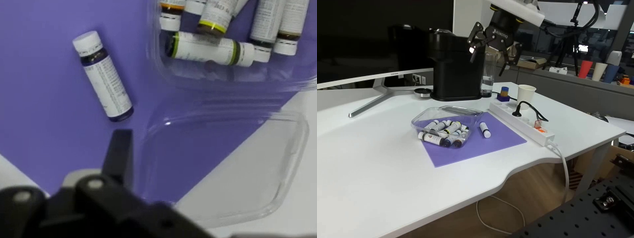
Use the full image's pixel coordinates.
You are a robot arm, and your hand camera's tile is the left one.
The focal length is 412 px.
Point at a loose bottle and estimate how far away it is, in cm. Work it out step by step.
Position in the image: (105, 80)
Edge pixels: (82, 34), (123, 116)
Apparent span = √((123 − 82)² + (116 − 34)²) = 92 px
Real span ≈ 7.7 cm
Distance = focal length × real span / apparent span = 412 × 7.7 / 92 = 34.5 cm
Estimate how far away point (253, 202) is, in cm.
45.9
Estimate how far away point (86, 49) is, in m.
0.332
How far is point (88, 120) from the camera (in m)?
0.372
